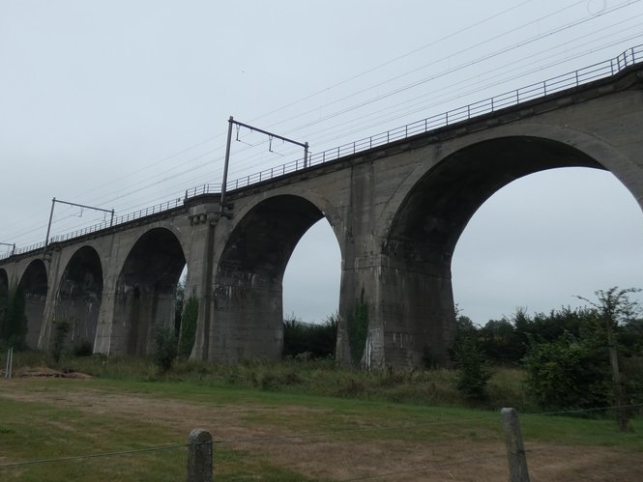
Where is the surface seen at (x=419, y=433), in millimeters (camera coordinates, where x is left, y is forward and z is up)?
(-2090, 12924, -4184)

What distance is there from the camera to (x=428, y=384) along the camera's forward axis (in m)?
22.3

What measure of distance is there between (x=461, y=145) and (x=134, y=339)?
1422 inches

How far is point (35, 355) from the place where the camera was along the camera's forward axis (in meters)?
42.2

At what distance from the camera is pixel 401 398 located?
2178 centimetres

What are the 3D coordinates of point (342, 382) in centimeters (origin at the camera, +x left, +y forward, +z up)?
(-85, 2477, -597)

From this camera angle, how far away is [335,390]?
2413 centimetres

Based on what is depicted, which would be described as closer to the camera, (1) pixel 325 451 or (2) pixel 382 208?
(1) pixel 325 451

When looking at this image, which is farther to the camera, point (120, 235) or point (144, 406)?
point (120, 235)

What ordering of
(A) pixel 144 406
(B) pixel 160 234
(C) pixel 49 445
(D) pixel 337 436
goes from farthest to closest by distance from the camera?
(B) pixel 160 234 → (A) pixel 144 406 → (D) pixel 337 436 → (C) pixel 49 445

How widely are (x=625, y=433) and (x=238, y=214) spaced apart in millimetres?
30239

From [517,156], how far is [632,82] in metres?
6.75

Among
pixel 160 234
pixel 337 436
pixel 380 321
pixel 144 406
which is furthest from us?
pixel 160 234

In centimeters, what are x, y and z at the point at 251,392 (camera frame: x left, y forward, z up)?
(299, 2455, -646)

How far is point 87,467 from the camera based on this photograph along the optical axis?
8154 millimetres

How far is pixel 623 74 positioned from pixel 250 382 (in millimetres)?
20268

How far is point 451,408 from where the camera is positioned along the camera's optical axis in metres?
19.4

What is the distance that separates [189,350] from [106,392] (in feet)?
58.2

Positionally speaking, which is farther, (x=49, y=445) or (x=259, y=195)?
(x=259, y=195)

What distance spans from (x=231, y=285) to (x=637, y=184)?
1056 inches

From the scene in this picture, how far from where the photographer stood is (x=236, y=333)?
1619 inches

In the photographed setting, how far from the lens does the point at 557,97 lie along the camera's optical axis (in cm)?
2546

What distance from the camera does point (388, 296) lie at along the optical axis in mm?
30398
